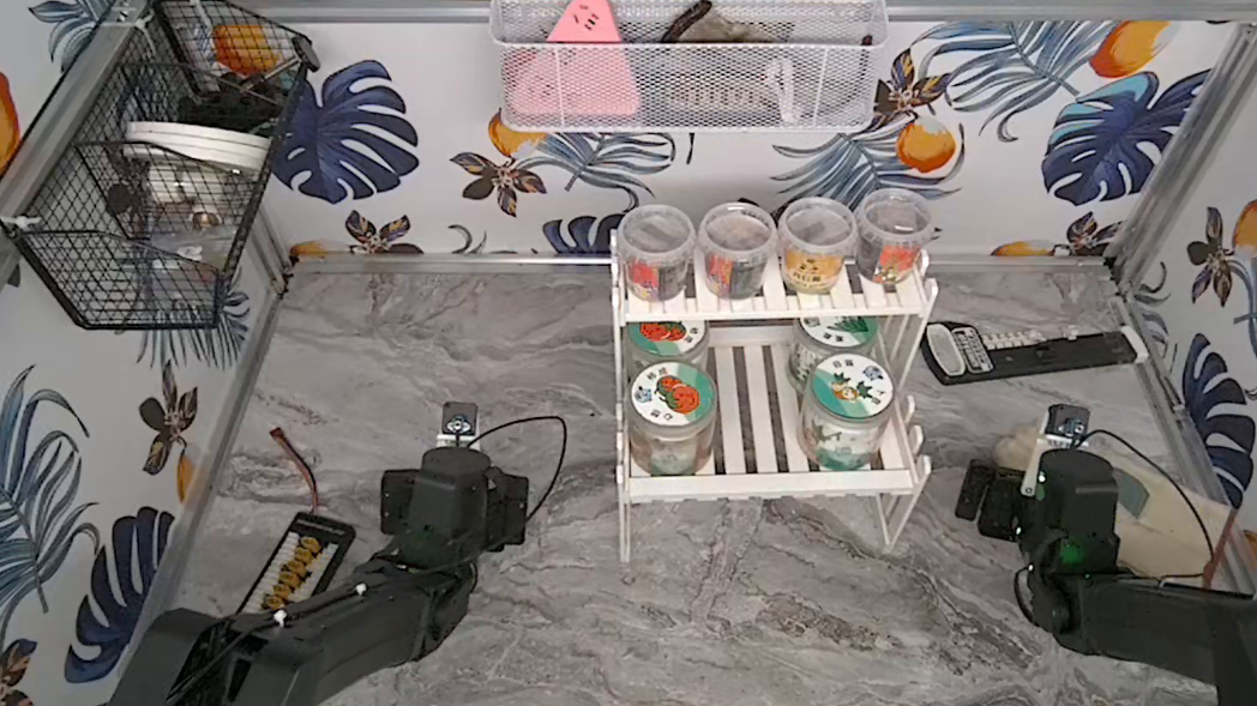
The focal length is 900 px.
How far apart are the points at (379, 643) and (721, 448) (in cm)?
39.9
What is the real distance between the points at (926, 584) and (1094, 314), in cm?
48.6
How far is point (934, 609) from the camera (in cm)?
93.1
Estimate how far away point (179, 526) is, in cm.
103.7
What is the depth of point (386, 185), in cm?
118.4
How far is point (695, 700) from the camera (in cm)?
86.9
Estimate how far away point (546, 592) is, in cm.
93.8
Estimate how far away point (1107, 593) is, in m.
0.666
